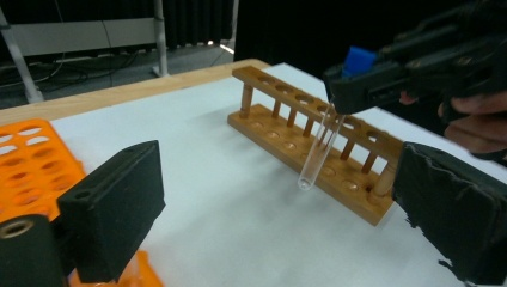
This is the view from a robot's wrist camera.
How broad is the blue cap (centimeters)? Leave out the unit.
Answer: 1.6
closer to camera: the blue cap or the wooden rack?
Answer: blue cap
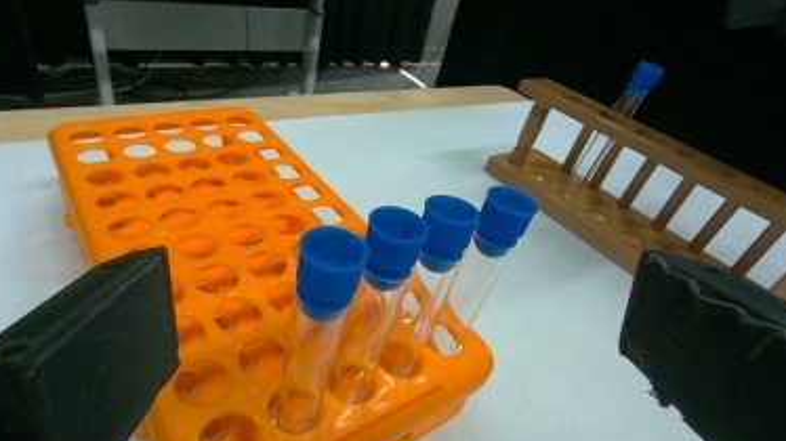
closer to camera: the blue cap at (331, 246) or the orange rack?
Answer: blue cap
